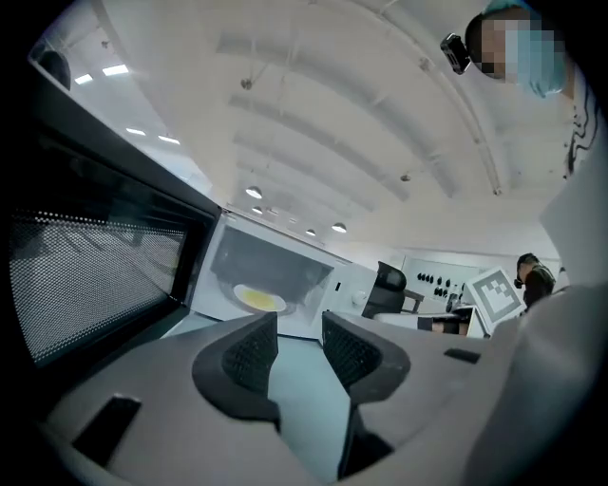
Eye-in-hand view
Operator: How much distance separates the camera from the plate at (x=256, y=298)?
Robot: around 37.8 cm
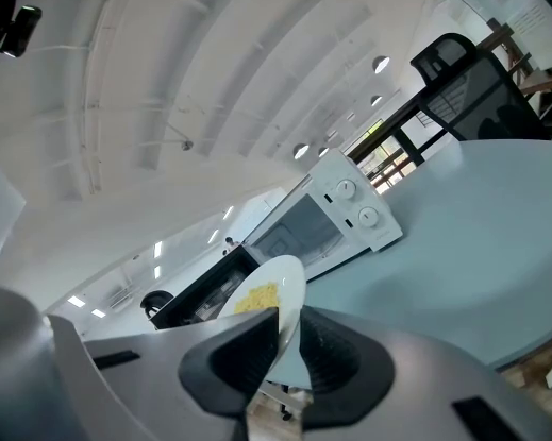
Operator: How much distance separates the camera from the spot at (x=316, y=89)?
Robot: around 365.3 cm
